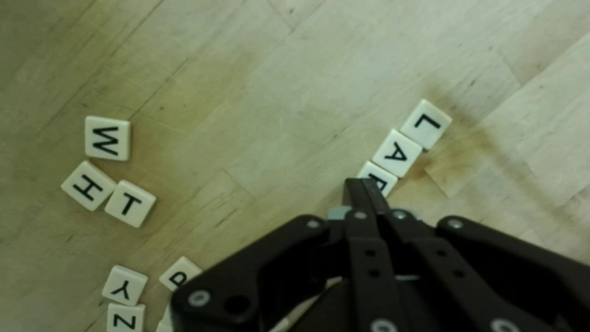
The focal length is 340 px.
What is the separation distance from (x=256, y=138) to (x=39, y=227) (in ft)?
0.392

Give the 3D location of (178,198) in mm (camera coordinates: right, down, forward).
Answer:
(-60, 16, 171)

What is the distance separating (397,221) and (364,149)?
0.054 meters

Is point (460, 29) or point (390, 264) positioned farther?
point (460, 29)

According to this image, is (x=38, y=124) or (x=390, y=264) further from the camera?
(x=38, y=124)

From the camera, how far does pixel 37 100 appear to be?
0.503 feet

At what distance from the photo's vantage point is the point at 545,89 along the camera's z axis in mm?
165

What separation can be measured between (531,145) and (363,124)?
0.088 meters

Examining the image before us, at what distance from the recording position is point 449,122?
0.541ft

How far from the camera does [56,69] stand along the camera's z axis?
0.150 metres

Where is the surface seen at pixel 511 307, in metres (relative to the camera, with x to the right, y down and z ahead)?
(0.047, 0.031, 0.074)

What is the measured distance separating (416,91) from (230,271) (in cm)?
12.0

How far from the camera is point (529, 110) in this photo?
16.8cm

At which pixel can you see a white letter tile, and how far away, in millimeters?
(388,179), 171 millimeters

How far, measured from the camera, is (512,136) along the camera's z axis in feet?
0.561

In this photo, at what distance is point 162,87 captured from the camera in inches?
6.10

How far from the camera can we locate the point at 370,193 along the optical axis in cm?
14.8
